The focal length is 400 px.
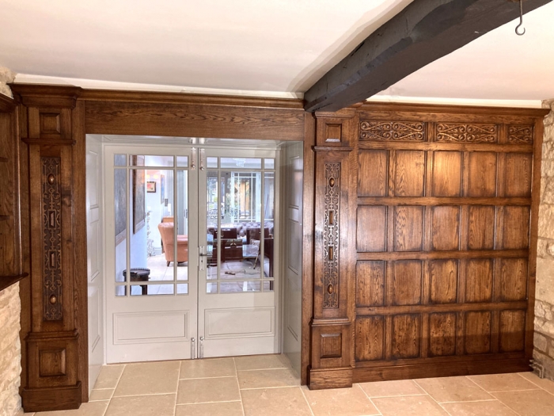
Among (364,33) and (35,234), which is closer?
(364,33)

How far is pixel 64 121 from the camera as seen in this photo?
3.03 meters

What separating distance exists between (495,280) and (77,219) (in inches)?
145

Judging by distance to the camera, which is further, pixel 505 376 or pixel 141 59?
pixel 505 376

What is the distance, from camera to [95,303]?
348 cm

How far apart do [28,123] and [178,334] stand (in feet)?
7.47

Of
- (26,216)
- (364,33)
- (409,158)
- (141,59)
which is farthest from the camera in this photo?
(409,158)

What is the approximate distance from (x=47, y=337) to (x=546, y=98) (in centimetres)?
464

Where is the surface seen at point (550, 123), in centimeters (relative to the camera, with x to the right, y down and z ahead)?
(248, -77, 367)

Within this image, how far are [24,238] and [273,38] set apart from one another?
7.70 ft

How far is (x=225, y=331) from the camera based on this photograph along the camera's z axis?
4051mm

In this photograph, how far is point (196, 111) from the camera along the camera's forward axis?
3.24 meters

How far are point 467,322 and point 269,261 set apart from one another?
1.96 metres

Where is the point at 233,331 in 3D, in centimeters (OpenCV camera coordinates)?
(-44, 124, 406)

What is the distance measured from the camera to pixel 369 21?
193 centimetres

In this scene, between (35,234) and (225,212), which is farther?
(225,212)

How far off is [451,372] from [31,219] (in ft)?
12.4

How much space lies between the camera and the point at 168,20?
1.96m

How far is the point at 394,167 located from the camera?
3.56 meters

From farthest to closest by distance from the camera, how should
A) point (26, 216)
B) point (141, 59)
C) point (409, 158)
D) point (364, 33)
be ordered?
point (409, 158) → point (26, 216) → point (141, 59) → point (364, 33)

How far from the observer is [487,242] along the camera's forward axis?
3.74 m

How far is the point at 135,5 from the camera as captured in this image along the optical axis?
1.79 m

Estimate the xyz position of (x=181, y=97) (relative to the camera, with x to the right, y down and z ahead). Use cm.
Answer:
(-75, -87, 318)
